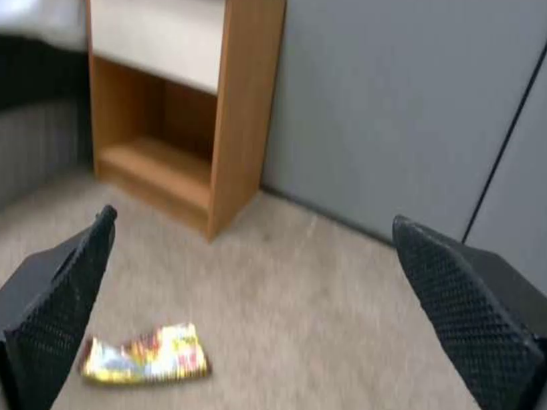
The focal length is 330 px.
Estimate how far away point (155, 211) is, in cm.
84.1
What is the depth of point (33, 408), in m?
0.078
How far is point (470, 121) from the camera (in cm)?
72.7
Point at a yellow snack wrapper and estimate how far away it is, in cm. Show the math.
Location: (144, 355)
Edges: (79, 365), (203, 349)
Apparent size = √((203 - 79)² + (365 - 349)²) = 125 px
Physical size ≈ 18.4 cm
Distance = focal length × physical size / apparent size = 330 × 18.4 / 125 = 48.6 cm
